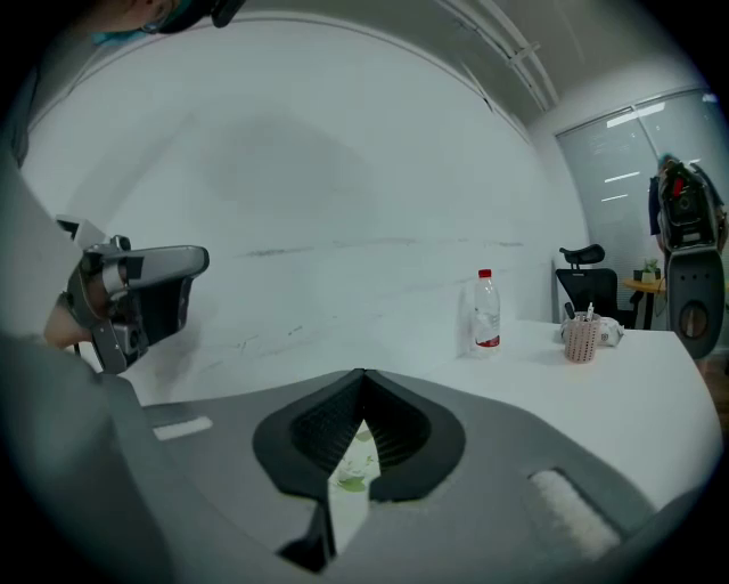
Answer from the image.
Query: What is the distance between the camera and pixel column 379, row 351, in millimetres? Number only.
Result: 329
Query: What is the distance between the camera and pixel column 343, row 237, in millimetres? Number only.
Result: 305
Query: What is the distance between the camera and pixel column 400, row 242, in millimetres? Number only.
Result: 351
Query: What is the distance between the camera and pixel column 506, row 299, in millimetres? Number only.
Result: 529
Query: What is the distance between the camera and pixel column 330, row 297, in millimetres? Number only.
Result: 295
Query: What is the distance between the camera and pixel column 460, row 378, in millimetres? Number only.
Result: 333
